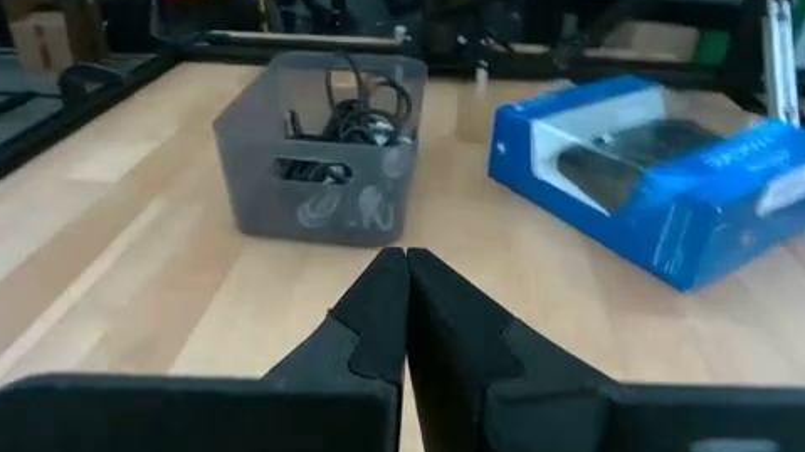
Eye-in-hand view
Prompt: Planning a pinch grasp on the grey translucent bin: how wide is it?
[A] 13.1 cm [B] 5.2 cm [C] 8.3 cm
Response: [A]

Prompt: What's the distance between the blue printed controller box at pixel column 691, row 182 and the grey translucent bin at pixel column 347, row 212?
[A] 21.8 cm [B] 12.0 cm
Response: [A]

